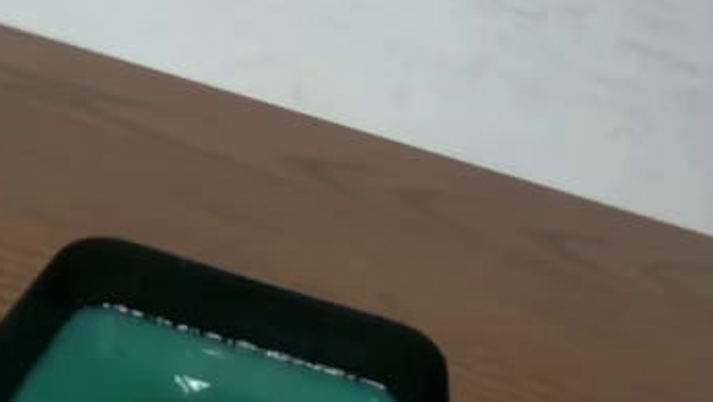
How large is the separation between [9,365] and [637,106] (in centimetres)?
53.1

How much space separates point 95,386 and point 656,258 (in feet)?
1.518

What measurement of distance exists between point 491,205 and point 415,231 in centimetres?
10.3

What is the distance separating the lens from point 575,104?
0.598m

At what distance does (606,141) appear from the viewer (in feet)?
2.005

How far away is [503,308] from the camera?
0.433 m

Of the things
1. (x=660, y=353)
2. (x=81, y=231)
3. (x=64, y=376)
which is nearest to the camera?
(x=64, y=376)

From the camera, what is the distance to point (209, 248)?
384 millimetres

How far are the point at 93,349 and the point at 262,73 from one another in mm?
366

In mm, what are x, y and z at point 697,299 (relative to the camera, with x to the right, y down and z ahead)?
(261, 76, 531)

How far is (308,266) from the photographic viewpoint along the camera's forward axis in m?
0.400

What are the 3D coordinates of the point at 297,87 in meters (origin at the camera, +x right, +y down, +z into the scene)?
(-0.054, -0.102, 0.604)

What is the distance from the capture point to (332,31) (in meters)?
0.583

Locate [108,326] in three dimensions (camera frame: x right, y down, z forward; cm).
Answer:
(-11.3, 5.7, 29.6)

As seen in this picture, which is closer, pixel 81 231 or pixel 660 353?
pixel 81 231

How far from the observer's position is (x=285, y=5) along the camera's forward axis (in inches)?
22.65

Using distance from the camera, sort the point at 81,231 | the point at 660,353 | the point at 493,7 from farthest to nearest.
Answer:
the point at 493,7 → the point at 660,353 → the point at 81,231

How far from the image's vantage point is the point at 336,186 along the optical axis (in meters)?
0.496

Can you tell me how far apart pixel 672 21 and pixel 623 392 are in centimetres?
31.9

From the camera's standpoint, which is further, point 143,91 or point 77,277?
point 143,91

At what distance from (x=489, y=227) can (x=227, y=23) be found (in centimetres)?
28.5

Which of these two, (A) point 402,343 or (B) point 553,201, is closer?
(A) point 402,343

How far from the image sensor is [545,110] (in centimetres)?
60.1
